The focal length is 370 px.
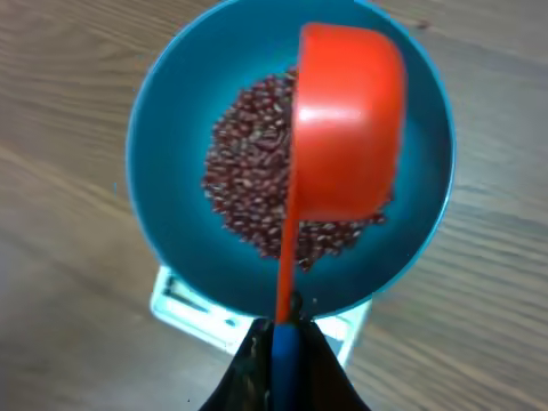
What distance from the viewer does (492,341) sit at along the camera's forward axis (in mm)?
249

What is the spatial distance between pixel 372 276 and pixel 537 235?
14.2 centimetres

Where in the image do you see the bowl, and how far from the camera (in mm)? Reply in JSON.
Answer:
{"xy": [162, 148], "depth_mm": 225}

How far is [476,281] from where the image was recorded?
25.3 centimetres

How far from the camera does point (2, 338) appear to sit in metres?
0.349

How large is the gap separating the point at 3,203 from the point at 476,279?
0.406 m

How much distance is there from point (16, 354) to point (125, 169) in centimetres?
19.6

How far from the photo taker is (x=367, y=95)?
98 millimetres

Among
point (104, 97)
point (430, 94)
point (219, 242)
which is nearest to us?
point (430, 94)

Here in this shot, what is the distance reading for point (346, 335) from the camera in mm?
254

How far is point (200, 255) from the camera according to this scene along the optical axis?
8.67 inches

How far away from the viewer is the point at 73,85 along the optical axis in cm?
33.6

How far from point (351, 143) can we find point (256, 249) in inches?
6.02

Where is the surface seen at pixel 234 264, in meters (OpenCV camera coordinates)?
(-0.024, 0.036, 0.231)

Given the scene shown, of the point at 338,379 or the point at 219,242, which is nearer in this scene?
the point at 338,379

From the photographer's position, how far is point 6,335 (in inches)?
13.69

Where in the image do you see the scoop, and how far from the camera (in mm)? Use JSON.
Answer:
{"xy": [347, 126], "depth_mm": 98}

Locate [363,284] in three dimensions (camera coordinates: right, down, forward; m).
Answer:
(0.046, 0.040, 0.187)

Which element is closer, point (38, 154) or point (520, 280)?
point (520, 280)
